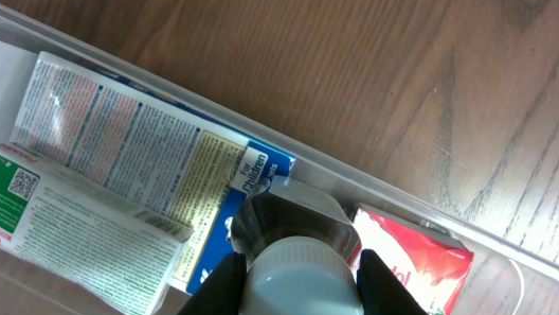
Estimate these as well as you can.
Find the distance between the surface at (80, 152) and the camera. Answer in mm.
Around 212 millimetres.
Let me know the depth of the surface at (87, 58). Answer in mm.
Around 244 millimetres.
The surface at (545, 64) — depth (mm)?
Around 216 millimetres.
